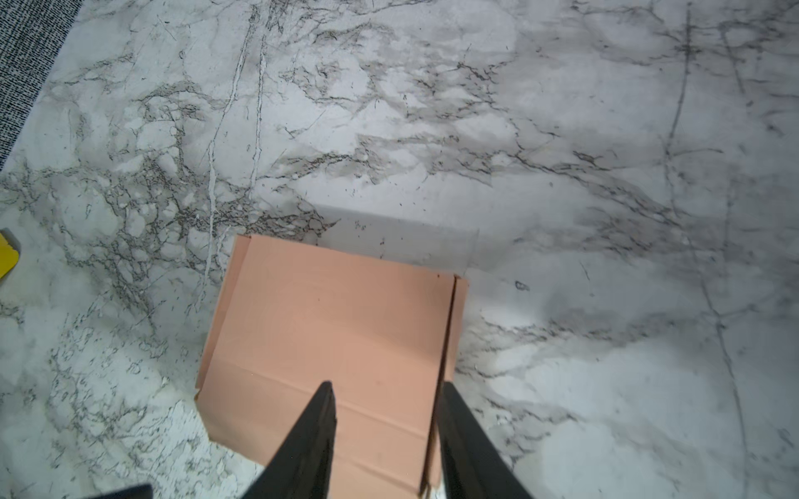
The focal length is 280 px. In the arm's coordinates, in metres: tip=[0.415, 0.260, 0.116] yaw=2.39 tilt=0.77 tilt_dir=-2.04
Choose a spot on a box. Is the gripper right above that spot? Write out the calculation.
Box: at (329, 329)
Where the gripper would land: (413, 370)
Offset right in the image ~ -0.050 m
Offset up in the image ~ 0.019 m
Image right, in the arm's axes = (cos(yaw), sin(yaw)) = (cos(2.39), sin(2.39)) = (-0.731, 0.683)
Image up, in the arm's axes = (-sin(yaw), cos(yaw)) = (-0.683, -0.731)
Move = offset right * image right + offset up * image up = -0.050 * (-0.731, 0.683) + 0.019 * (-0.683, -0.731) = (0.024, -0.048) m
Target = tip + move = (0.415, 0.260) + (0.024, -0.048) = (0.439, 0.212) m
Length of the move = sqrt(0.024**2 + (-0.048)**2) = 0.054 m
Lined up (within 0.02 m)? 0.054 >= 0.02, so no
